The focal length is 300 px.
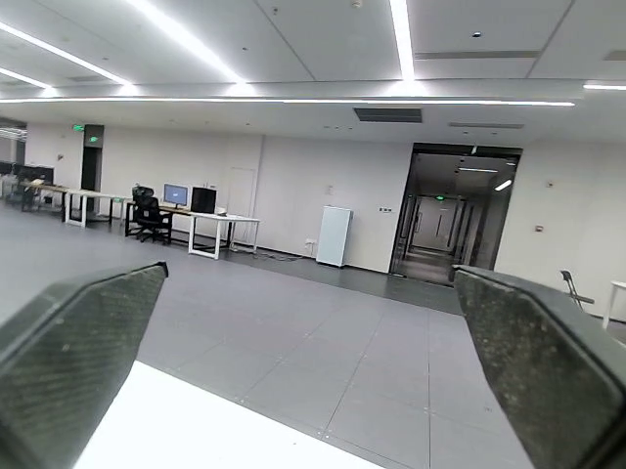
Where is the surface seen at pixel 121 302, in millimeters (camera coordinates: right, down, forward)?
(-47, 13, 73)

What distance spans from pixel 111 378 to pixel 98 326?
14mm

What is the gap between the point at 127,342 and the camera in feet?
0.250

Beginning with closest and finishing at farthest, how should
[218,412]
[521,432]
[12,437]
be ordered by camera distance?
[12,437]
[521,432]
[218,412]

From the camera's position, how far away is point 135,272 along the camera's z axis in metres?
0.080

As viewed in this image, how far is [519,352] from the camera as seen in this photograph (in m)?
0.066

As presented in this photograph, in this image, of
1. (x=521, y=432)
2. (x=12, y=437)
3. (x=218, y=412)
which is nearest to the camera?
(x=12, y=437)

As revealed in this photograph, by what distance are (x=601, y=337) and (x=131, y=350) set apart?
0.340 feet

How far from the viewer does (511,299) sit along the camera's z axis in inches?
2.70

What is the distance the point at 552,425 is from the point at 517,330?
0.061 feet

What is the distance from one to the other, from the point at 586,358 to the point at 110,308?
96mm

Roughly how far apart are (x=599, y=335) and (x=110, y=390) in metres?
0.102

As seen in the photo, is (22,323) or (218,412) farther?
(218,412)

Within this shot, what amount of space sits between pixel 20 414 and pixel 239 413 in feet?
1.585

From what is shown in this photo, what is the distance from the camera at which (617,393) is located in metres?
0.045

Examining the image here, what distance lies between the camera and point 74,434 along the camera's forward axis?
0.057 m

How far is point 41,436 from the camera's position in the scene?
0.164 ft

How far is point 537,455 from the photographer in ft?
0.199

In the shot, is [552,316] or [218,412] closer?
[552,316]

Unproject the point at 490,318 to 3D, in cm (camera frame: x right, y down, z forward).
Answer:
(4.6, 1.7, 7.7)

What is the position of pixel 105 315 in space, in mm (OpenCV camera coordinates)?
(-47, 14, 67)

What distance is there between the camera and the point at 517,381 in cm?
6.7
